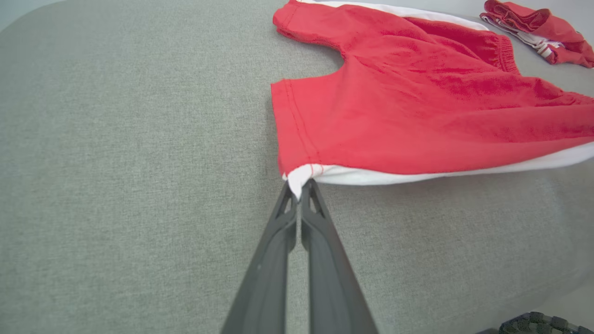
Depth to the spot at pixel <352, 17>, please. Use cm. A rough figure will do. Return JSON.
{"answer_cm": 28}
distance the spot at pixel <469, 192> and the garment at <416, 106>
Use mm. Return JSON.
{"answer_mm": 89}
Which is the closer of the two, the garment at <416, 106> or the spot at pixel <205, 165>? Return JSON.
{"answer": "spot at pixel <205, 165>"}
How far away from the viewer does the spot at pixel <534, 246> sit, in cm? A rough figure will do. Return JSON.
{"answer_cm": 18}
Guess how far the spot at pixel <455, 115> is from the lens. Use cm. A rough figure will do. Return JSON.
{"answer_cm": 20}
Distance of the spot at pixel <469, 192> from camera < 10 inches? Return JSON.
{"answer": true}
